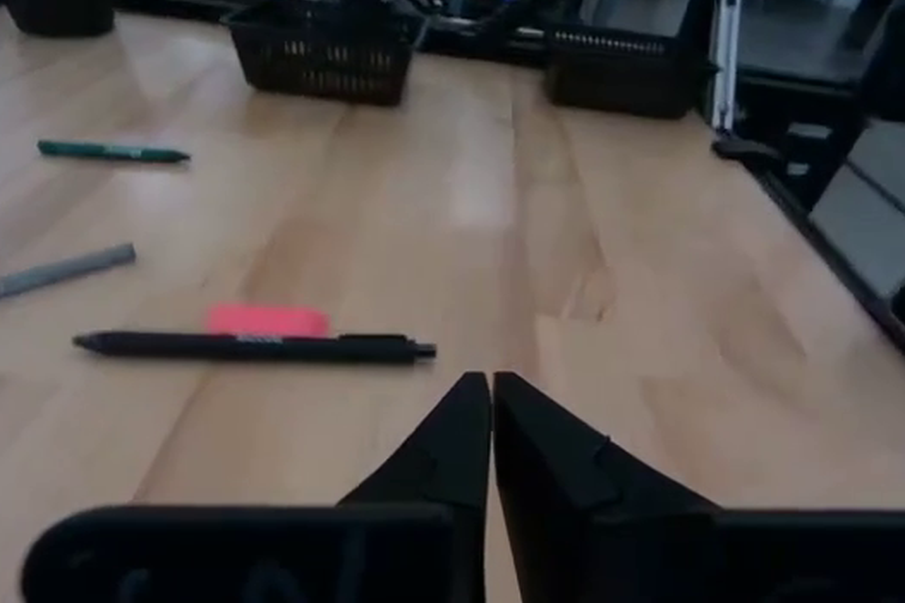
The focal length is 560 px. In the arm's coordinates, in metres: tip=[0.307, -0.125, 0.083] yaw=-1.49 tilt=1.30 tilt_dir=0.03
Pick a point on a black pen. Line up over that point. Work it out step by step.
Black pen: pixel (253, 346)
Where the gripper would land: below the image
Error right in the image ≈ -0.077 m
Error up in the image ≈ 0.100 m
Image right, in the arm's axes = (cos(yaw), sin(yaw)) = (cos(-1.49), sin(-1.49)) = (0.081, -0.997)
Image up, in the arm's axes = (-sin(yaw), cos(yaw)) = (0.997, 0.081)
Move = error right × image right + error up × image up = -0.077 × (0.081, -0.997) + 0.100 × (0.997, 0.081) = (0.093, 0.085) m
Goal = tip + move = (0.307, -0.125) + (0.093, 0.085) = (0.400, -0.040) m
Length of the move = √(0.093² + 0.085²) = 0.126 m
Lined up already (within 0.02 m)? 0.126 ≥ 0.02, so no
